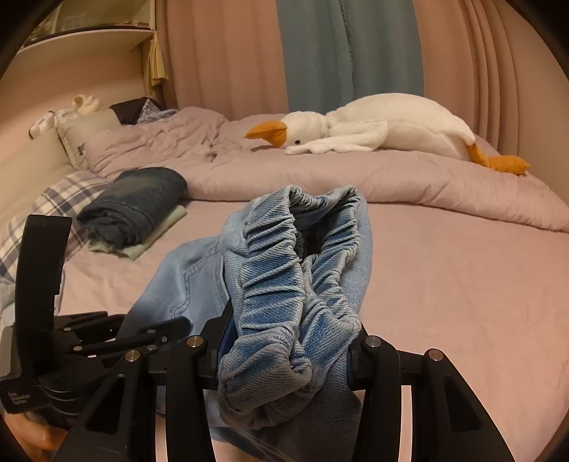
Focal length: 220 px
Which of these is closer to the viewer: pixel (443,230) or pixel (419,82)?
pixel (443,230)
Pixel (218,122) closer than 400 mm to the lens? Yes or no?
No
Locate the bunched elastic waistband with one point.
(284,256)
